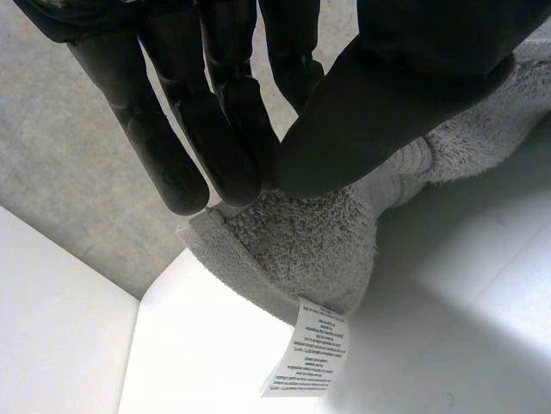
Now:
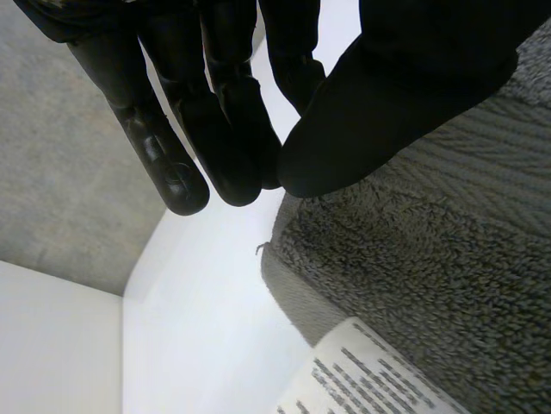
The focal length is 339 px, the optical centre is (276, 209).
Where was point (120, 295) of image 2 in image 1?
[139, 299]
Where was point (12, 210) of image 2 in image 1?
[79, 207]
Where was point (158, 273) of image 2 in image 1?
[178, 288]
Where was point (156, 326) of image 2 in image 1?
[166, 329]
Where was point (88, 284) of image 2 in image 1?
[115, 282]
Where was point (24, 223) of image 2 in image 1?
[84, 220]
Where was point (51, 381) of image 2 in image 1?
[75, 351]
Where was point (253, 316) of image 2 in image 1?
[246, 331]
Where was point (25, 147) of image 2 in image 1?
[105, 163]
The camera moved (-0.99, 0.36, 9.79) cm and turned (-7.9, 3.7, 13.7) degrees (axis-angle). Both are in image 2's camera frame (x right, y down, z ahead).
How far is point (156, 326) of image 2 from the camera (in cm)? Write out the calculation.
Match in image 1: (166, 329)
Lens distortion: small
Corrected for the turn = (166, 329) rotated by (7.9, -3.7, -13.7) degrees = (172, 305)
Parallax in y = 305 - 326 = -21 px
Pixels from centre = 305 - 209 = 96 px
Depth = (focal length · move down - pixels from centre · move ahead) / parallax = (339 · 0.36 - 96 · 9.79) / (-21) = (122.04 - 939.84) / (-21) = -817.8 / (-21) = 38.9 cm
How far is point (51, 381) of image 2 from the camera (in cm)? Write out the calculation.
Match in image 1: (75, 351)
Lens distortion: small
Corrected for the turn = (75, 351) rotated by (7.9, -3.7, -13.7) degrees = (91, 348)
Parallax in x = 91 - 51 = 40 px
Pixels from centre = 91 - 276 = -185 px
Depth = (focal length · move right - pixels from centre · move ahead) / parallax = (339 · (-0.99) - (-185) · 9.79) / 40 = (-335.61 - (-1811.15)) / 40 = 1475.54 / 40 = 36.9 cm
